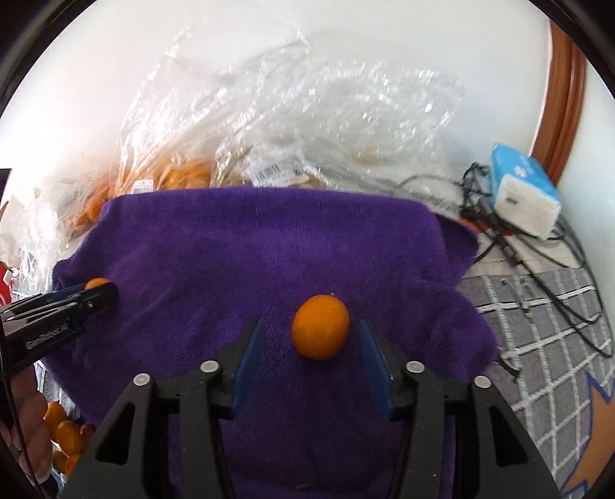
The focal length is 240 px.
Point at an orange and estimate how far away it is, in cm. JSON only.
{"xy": [321, 323], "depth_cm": 11.8}
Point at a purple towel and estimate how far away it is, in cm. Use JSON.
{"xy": [195, 262], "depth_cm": 18.1}
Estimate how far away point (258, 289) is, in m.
0.163
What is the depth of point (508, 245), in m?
0.175
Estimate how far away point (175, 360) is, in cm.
12.9
